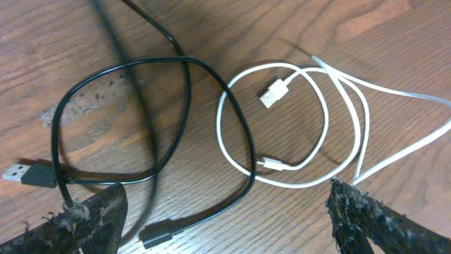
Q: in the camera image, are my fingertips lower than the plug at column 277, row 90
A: yes
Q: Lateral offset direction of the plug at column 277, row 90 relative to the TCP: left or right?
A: right
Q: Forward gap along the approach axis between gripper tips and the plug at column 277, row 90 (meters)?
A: 0.13 meters
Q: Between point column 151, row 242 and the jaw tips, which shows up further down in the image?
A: point column 151, row 242
